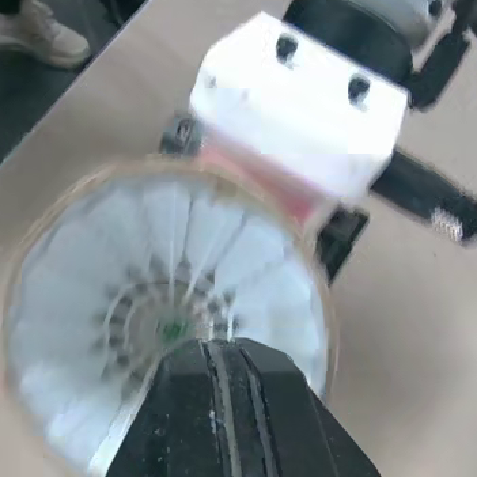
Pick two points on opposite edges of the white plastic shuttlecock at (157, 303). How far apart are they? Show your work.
True size ≈ 6.6 cm
Edges: (6, 362), (301, 249)
Size in the image = √((301 - 6)² + (362 - 249)²) = 316 px
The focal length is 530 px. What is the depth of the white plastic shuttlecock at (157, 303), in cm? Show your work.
Distance = focal length · true size / size in the image = 530 · 6.6 / 316 = 11.1 cm
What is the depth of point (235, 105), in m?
0.12
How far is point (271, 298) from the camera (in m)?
0.12
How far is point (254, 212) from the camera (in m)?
0.11
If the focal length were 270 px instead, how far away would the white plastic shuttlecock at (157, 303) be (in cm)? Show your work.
Distance = focal length · true size / size in the image = 270 · 6.6 / 316 = 5.6 cm
